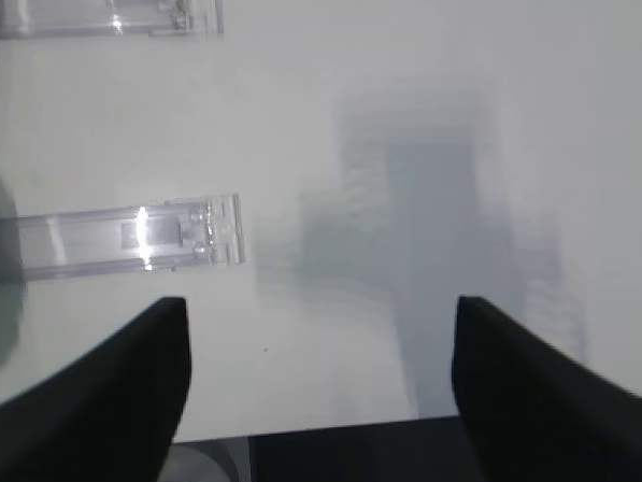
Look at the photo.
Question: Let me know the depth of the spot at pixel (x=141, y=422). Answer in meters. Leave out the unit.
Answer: 0.09

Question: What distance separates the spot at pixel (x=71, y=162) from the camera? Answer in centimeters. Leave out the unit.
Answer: 27

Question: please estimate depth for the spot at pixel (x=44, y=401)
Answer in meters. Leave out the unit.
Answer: 0.08

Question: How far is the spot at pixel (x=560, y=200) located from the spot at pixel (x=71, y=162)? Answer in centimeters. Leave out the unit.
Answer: 26

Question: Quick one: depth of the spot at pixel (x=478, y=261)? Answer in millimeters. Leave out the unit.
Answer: 294

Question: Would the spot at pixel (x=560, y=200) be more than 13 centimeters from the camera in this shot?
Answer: yes

